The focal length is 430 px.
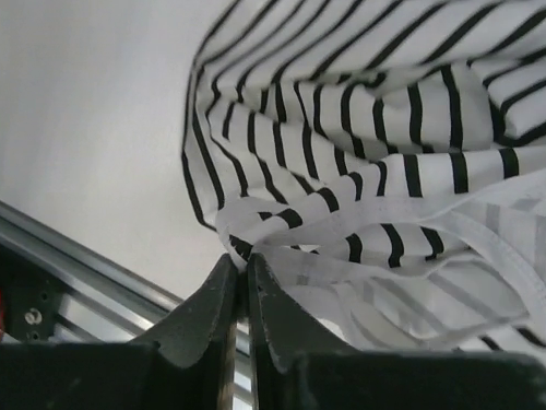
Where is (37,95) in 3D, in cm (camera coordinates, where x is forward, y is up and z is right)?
(34.5, 9.1, -19.6)

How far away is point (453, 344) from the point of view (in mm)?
217

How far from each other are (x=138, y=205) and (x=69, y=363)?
0.302 meters

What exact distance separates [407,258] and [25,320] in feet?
1.064

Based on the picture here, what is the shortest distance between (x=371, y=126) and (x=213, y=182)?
113 millimetres

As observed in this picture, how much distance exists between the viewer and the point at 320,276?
0.193 meters

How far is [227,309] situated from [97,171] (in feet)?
0.885

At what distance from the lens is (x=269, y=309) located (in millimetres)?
95

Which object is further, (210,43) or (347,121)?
(210,43)

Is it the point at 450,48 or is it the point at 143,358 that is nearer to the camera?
the point at 143,358

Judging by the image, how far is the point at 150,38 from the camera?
11.94 inches

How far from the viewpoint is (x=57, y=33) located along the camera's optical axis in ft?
1.088

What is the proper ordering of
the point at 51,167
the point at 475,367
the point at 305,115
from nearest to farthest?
the point at 475,367, the point at 305,115, the point at 51,167

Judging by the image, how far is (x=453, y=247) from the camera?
0.213m

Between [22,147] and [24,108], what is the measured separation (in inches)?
1.28

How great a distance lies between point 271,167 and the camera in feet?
0.870

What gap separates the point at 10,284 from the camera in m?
0.362

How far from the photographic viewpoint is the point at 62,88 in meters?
0.335

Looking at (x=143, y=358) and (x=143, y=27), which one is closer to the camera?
(x=143, y=358)

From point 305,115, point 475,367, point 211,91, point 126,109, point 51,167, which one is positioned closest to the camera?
point 475,367

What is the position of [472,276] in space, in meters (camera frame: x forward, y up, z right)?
(0.213, -0.035, 0.098)

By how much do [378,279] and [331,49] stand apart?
125 millimetres

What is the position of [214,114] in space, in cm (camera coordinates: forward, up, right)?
(28.5, 6.1, -3.9)
